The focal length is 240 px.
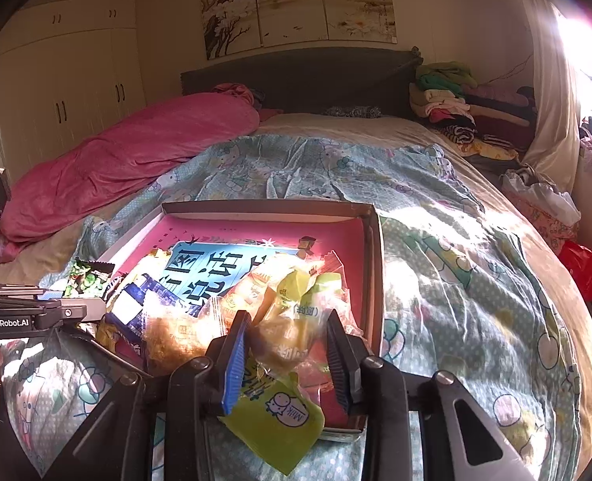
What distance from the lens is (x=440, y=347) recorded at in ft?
0.481

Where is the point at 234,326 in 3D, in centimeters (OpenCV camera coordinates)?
(-2.7, 3.7, 9.9)

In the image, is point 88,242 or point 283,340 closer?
point 283,340

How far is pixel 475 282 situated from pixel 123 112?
9.978ft

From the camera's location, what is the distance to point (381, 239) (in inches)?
7.88

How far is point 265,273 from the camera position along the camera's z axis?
0.185 m

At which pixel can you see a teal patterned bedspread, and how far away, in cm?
[448,254], 20.7 cm

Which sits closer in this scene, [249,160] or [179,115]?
[249,160]

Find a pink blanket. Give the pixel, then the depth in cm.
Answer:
[131, 154], 55.5 cm

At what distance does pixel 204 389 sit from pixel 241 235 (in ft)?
0.747

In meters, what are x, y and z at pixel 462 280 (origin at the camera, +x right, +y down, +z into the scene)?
(0.154, 0.034, 0.185)

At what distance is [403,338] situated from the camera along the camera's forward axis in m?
0.155

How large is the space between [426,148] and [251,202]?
52.4 centimetres

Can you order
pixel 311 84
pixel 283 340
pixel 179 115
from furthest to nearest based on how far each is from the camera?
1. pixel 311 84
2. pixel 179 115
3. pixel 283 340

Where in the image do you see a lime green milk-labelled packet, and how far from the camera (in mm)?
(278,420), 85 mm

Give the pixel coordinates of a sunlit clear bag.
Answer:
[171,332]

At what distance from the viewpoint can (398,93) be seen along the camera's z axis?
1497 millimetres

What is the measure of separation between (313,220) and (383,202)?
12.9 centimetres

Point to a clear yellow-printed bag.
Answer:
[293,325]

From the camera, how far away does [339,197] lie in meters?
0.364

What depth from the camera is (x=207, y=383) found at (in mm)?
67

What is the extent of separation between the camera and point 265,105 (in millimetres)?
1845
